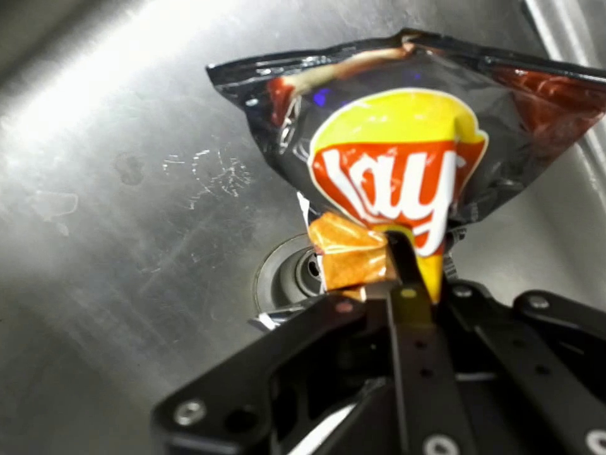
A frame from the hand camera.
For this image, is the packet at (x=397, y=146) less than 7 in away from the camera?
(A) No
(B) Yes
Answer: B
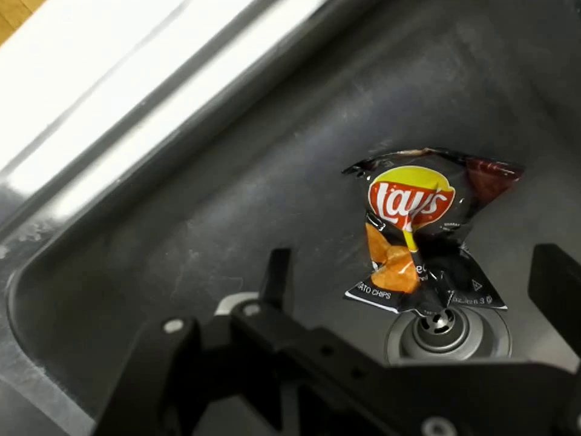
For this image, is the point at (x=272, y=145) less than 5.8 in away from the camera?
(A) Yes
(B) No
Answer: B
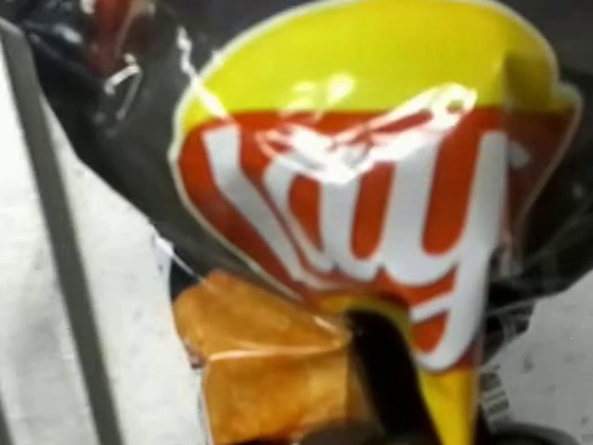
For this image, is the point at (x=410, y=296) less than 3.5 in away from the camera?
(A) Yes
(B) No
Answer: B
